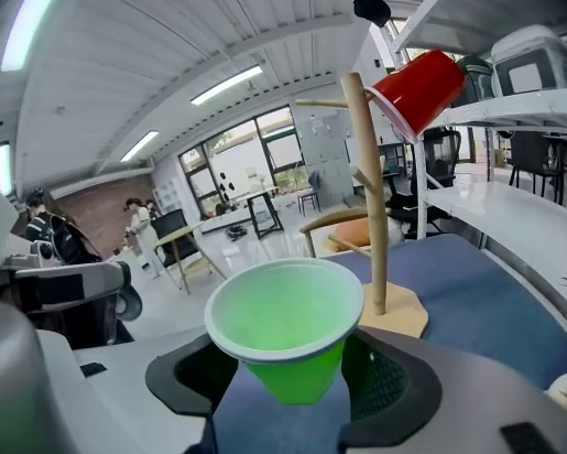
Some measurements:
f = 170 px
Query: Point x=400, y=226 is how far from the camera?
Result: I'd estimate 4 ft.
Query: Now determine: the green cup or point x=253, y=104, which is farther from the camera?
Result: Point x=253, y=104 lies farther out.
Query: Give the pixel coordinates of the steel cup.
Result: There isn't a steel cup in this view.
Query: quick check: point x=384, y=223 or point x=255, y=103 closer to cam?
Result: Point x=384, y=223, it seems.
